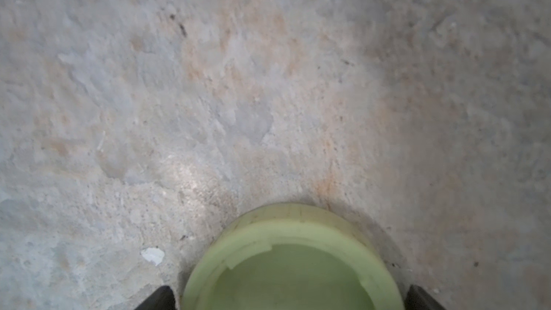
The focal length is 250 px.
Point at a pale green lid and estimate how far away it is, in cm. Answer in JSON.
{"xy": [292, 293], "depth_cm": 9.5}
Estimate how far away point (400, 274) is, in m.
0.10
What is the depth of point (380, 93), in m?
0.09
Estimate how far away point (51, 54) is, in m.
0.09
